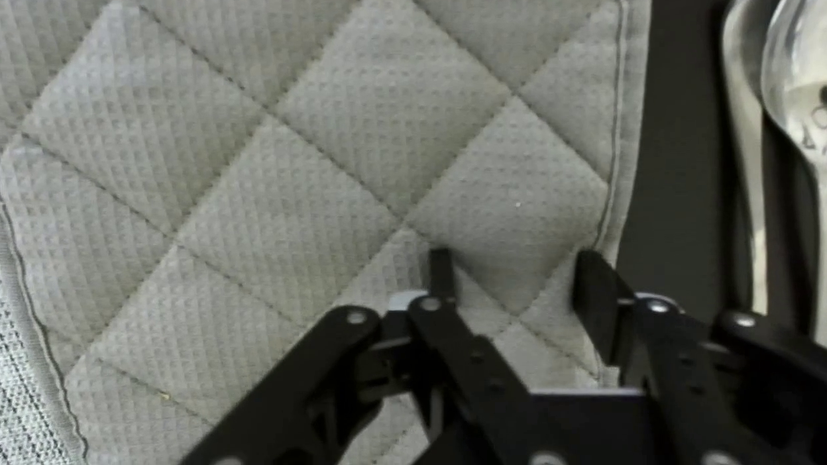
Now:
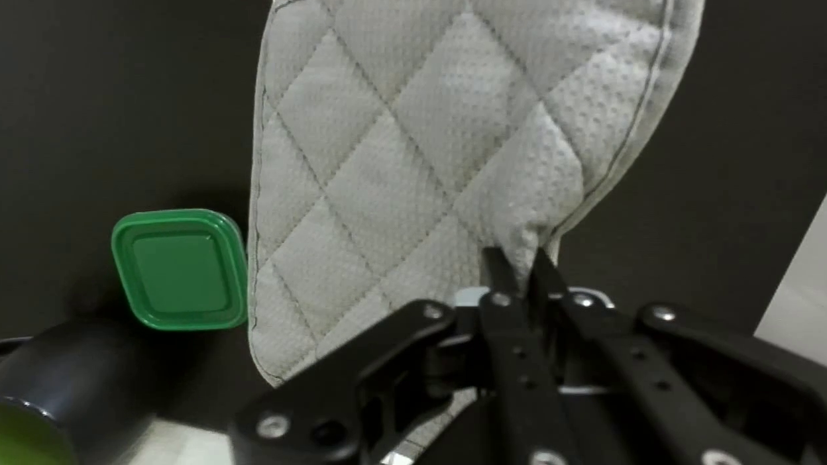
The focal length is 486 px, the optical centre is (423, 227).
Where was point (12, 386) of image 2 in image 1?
out of view
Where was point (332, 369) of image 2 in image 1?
on the gripper
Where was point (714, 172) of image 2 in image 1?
out of view
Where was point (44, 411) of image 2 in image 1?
out of view
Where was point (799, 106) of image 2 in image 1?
out of view
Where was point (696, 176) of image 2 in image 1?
out of view
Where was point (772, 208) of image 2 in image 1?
out of view
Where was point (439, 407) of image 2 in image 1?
on the gripper
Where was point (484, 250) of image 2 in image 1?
moved
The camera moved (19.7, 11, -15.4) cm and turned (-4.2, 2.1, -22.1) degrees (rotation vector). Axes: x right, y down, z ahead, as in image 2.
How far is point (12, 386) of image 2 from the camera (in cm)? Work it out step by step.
In image 1: out of view, so can't triangulate
Estimated depth ≈ 29.8 cm
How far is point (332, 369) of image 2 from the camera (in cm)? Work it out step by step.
In image 1: it moves with the camera, so can't triangulate
Estimated depth ≈ 9.8 cm
